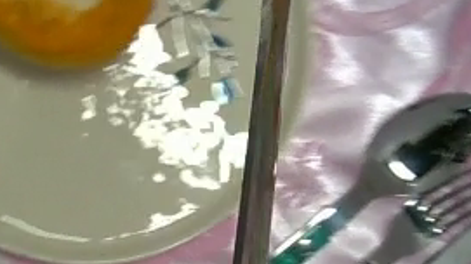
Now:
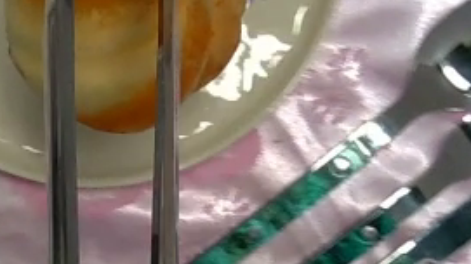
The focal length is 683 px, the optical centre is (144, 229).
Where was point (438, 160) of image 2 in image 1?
[387, 239]
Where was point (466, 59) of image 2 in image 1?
[410, 154]
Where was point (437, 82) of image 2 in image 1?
[384, 172]
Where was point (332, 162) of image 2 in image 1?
[298, 241]
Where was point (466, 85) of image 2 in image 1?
[411, 176]
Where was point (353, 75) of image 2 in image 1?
[316, 166]
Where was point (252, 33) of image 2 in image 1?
[231, 130]
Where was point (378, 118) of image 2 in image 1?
[336, 203]
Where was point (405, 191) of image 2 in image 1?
out of view
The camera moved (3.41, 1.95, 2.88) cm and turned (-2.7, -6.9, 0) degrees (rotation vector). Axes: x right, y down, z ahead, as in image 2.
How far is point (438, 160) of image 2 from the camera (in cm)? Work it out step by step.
In image 1: (387, 239)
Lens distortion: small
With the camera's turn undone = (387, 239) rotated by (2.7, 6.9, 0) degrees = (484, 206)
Disparity in x = 484 - 438 = 46 px
Pixels from centre = 484 - 144 = 340 px
Depth = (focal length · move right - pixels from centre · move ahead) / disparity = (683 · 3.41 - 340 · 2.88) / 46 = (2329.03 - 979.2) / 46 = 1349.83 / 46 = 29.3 cm
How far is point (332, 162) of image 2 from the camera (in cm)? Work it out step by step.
In image 1: (298, 241)
Lens distortion: small
With the camera's turn undone = (298, 241) rotated by (2.7, 6.9, 0) degrees = (387, 209)
Disparity in x = 387 - 332 = 55 px
Pixels from centre = 387 - 144 = 243 px
Depth = (focal length · move right - pixels from centre · move ahead) / disparity = (683 · 3.41 - 243 · 2.88) / 55 = (2329.03 - 699.84) / 55 = 1629.19 / 55 = 29.6 cm
